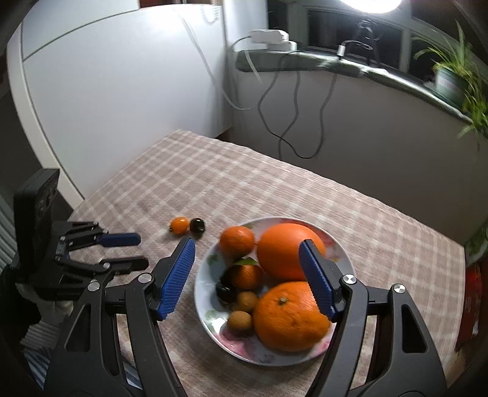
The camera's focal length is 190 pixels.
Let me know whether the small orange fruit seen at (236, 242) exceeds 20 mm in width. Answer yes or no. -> Yes
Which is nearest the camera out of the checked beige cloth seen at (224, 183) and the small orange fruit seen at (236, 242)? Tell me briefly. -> The small orange fruit is closest.
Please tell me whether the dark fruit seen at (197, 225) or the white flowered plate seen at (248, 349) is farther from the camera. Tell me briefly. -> The dark fruit.
